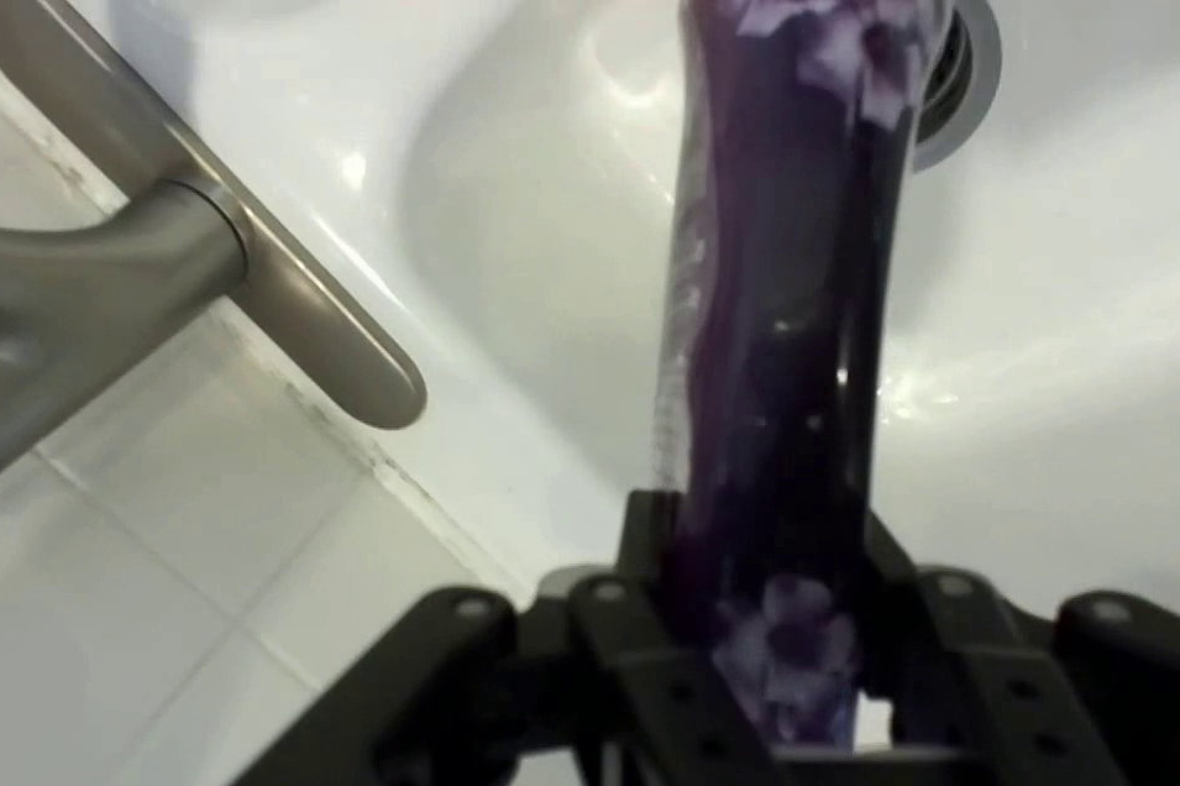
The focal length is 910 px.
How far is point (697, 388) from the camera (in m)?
0.140
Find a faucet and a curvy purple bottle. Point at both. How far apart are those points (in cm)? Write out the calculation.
Faucet: at (58, 304), depth ≈ 34.5 cm
Curvy purple bottle: at (804, 66), depth ≈ 13.0 cm
Offset in the image plane ≈ 23.0 cm
Depth offset = 34.5 − 13.0 = 21.5 cm
Distance = √(offset in the image plane² + depth offset²) = √(23.0² + 21.5²) = 31.5 cm
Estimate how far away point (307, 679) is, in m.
0.449
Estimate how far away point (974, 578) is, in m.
0.130
